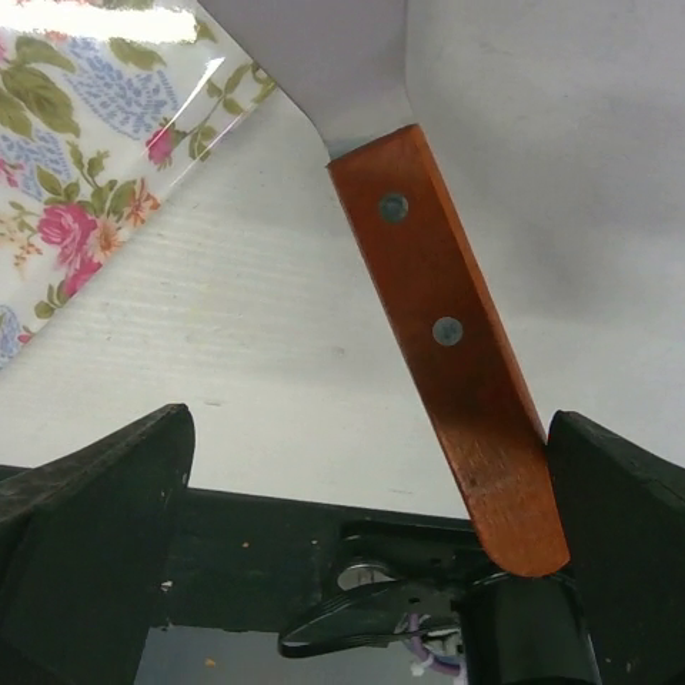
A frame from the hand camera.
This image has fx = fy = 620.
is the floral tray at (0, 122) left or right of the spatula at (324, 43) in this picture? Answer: Left
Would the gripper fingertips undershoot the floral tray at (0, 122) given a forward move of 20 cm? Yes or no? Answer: No
